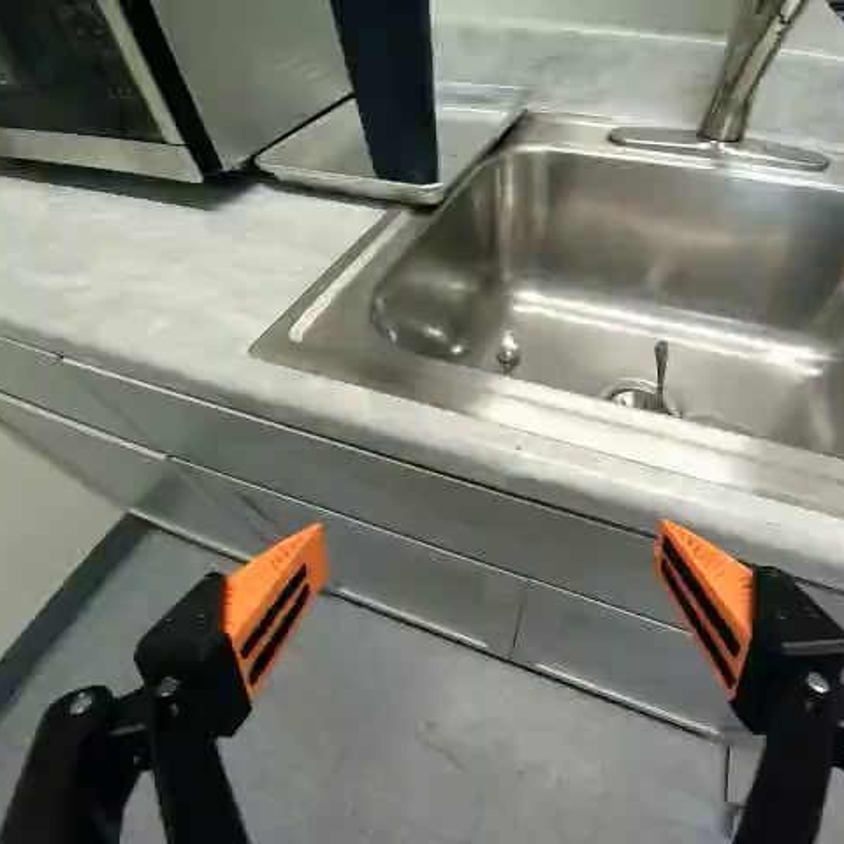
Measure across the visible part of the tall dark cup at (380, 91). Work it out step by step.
Real size ≈ 7.4 cm
Edges: (353, 93), (432, 89)
Size in the image = √((432 - 353)² + (93 - 89)²) = 79 px
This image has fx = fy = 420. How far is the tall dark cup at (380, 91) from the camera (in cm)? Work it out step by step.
Depth = focal length · real size / size in the image = 420 · 7.4 / 79 = 39.3 cm
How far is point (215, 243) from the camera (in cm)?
41.0
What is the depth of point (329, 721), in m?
0.899
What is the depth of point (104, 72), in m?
0.351
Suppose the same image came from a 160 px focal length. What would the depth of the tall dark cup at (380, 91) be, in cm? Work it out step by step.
Depth = focal length · real size / size in the image = 160 · 7.4 / 79 = 15.0 cm
